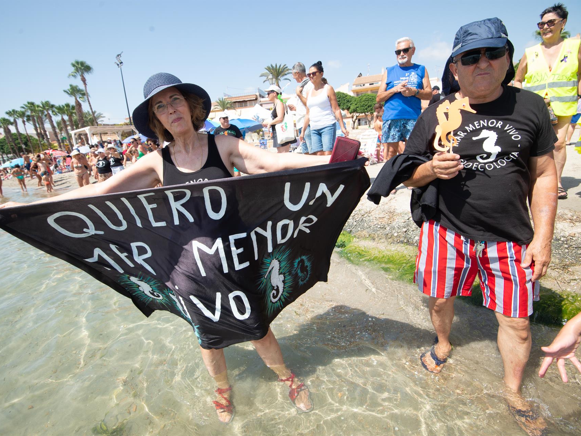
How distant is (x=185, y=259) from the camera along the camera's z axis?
1.96 metres

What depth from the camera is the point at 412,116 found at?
4.77 m

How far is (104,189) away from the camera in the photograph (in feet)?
6.76

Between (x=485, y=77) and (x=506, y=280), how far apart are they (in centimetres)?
116

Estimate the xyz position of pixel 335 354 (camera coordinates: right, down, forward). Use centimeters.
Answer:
(40, 121, 285)

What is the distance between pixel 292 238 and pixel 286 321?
1.61 meters

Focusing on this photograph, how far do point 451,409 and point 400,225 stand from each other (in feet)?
8.31

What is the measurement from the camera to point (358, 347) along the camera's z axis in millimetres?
2896

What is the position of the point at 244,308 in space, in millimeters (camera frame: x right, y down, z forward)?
(-293, 572, 2020)

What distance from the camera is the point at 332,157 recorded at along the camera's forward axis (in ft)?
6.64

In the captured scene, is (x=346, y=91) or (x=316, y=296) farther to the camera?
(x=346, y=91)

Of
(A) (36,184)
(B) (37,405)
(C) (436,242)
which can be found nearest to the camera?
(C) (436,242)

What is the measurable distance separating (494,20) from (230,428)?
120 inches

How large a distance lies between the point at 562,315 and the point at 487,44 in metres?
2.42

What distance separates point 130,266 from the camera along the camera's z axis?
6.91ft

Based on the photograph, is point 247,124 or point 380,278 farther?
point 247,124

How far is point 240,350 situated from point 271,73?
2793 inches

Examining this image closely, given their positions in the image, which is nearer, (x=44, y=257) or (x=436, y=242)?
(x=436, y=242)

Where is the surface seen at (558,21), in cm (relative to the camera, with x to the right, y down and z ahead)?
(292, -214, 363)

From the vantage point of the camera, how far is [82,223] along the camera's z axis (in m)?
1.95

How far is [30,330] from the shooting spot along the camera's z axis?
360 cm

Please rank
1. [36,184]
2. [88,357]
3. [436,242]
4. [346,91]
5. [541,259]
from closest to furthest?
[541,259] → [436,242] → [88,357] → [36,184] → [346,91]

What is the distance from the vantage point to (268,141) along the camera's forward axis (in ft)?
65.4
